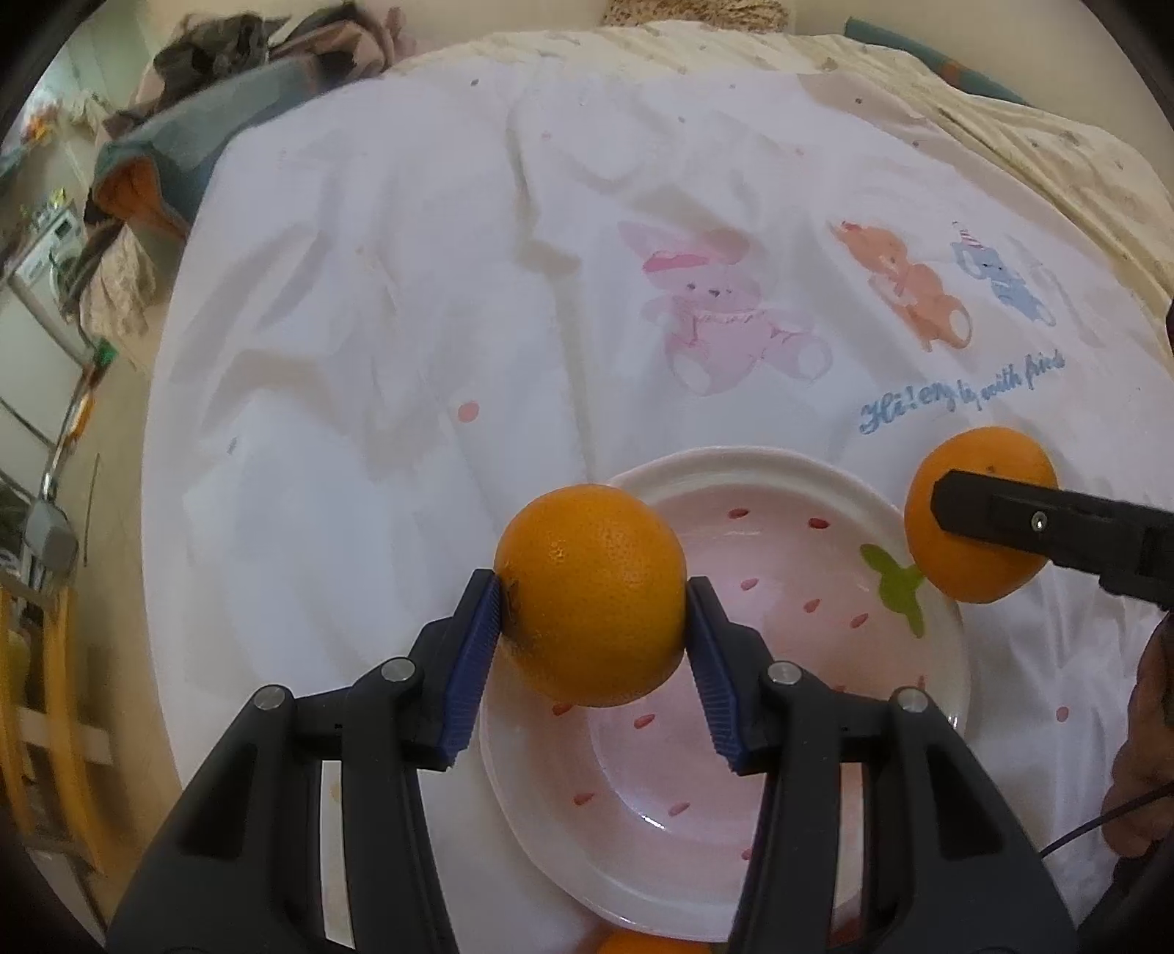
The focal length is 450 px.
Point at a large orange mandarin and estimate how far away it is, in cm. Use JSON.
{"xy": [588, 564], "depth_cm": 10.2}
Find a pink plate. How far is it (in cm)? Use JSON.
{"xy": [625, 803], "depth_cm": 13.3}
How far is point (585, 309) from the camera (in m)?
0.237
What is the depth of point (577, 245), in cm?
26.2
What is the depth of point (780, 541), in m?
0.183
